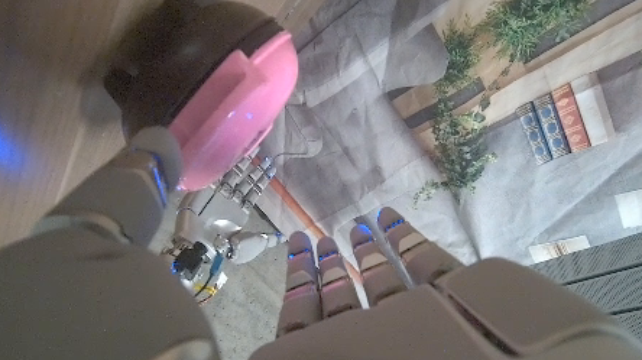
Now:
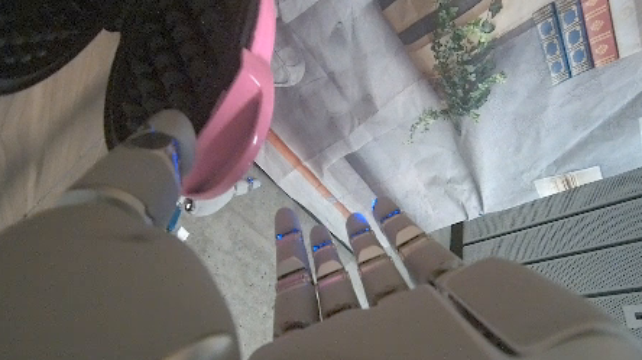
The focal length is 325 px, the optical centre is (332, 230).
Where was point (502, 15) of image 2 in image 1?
[490, 109]
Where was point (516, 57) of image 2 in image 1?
[505, 141]
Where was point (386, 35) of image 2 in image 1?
[394, 120]
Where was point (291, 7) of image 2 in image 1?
[315, 96]
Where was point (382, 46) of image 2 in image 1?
[390, 129]
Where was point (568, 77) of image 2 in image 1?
[550, 159]
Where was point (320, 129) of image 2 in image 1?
[333, 194]
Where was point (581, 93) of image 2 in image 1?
[563, 172]
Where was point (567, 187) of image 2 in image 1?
[559, 253]
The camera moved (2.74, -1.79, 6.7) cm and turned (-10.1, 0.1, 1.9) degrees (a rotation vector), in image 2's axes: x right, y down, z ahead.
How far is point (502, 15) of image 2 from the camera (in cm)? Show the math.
Same point in image 1: (490, 109)
Lens distortion: small, but non-square pixels can throw off triangulation
Estimated depth ~ 56.5 cm
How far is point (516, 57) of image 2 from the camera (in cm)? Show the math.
Same point in image 1: (505, 141)
Lens distortion: small, but non-square pixels can throw off triangulation
Estimated depth ~ 61.0 cm
